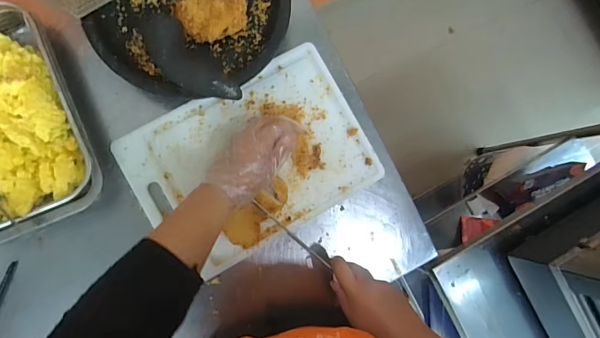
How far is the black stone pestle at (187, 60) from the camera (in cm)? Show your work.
Endpoints: (146, 17), (233, 100)
Real span ≈ 16.2 cm
Span in the image = √((233 − 146)² + (100 − 17)²) = 120 px
Focal length ≈ 380 px
Depth = focal length × real span / span in the image = 380 × 16.2 / 120 = 51.3 cm
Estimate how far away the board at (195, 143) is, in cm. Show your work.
Endpoints: (147, 218), (349, 104)
Real span ≈ 34.7 cm
Span in the image = √((349 − 147)² + (218 − 104)²) = 232 px
Depth = focal length × real span / span in the image = 380 × 34.7 / 232 = 56.8 cm
